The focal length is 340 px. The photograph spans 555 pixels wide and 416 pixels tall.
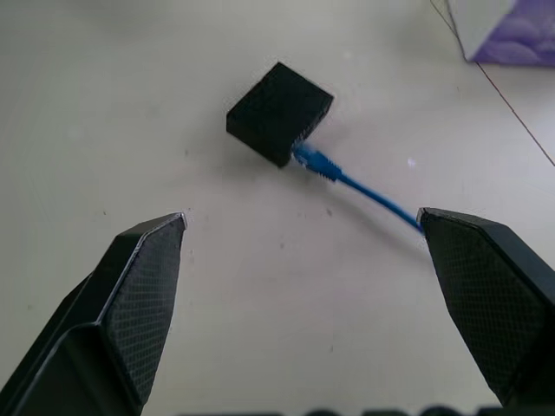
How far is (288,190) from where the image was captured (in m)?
0.196

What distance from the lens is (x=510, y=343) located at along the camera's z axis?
0.211ft

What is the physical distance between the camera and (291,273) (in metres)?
0.176

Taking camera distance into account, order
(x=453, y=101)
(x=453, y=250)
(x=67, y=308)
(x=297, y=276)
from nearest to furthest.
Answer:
(x=67, y=308) < (x=453, y=250) < (x=297, y=276) < (x=453, y=101)

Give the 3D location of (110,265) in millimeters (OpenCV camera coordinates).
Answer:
(-32, 11, 67)

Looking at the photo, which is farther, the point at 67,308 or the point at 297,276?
the point at 297,276

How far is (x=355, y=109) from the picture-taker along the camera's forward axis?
0.743 feet

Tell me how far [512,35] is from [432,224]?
24.3 centimetres

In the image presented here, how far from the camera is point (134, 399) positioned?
6.7 centimetres

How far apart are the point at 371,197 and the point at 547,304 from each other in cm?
14.1

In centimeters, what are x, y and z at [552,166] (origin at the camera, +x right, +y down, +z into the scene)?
(19.6, -2.9, 23.8)

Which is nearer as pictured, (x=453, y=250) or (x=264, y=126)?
(x=453, y=250)

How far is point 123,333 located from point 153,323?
0.013 meters

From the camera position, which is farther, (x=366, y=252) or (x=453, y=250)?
(x=366, y=252)

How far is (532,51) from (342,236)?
227 mm

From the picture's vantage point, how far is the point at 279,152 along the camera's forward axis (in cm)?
19.1

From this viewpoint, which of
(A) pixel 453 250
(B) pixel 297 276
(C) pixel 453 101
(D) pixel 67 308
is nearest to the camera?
(D) pixel 67 308

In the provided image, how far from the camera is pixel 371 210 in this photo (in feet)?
0.644

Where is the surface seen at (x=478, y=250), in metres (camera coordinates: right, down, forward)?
(0.044, 0.009, 0.074)

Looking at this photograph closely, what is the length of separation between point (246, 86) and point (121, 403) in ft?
0.636

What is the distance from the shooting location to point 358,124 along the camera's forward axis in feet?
0.729

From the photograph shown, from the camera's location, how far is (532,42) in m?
0.258

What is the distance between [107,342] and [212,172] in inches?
5.62
